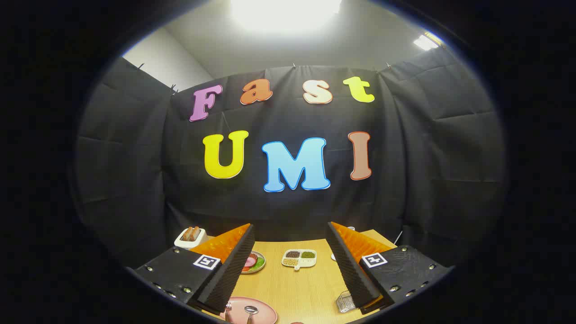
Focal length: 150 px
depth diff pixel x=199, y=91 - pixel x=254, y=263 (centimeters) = 29.9
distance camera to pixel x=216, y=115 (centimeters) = 81.3
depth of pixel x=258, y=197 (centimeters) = 80.1
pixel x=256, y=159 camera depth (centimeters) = 80.7
